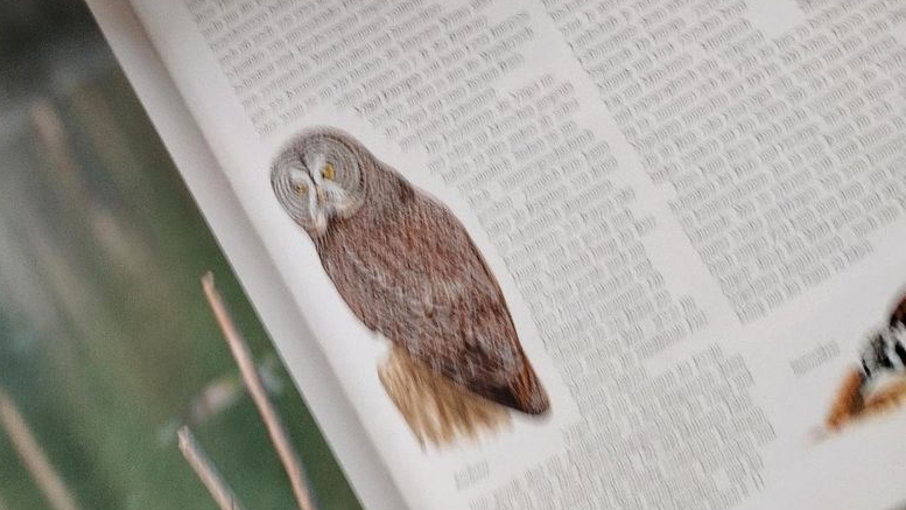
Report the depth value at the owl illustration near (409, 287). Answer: about 30.2 centimetres
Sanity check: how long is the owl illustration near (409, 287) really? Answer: about 8.0 centimetres
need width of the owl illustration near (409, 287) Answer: about 3.1 centimetres
